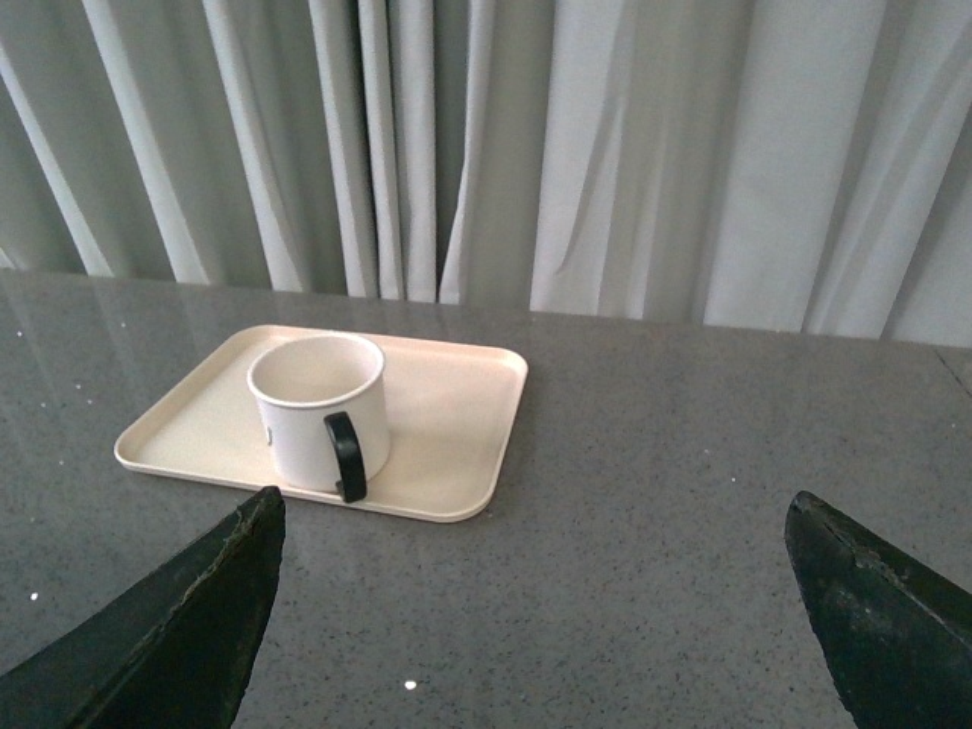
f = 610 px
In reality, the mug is 0.08 m wide.
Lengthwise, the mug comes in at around 0.12 m.
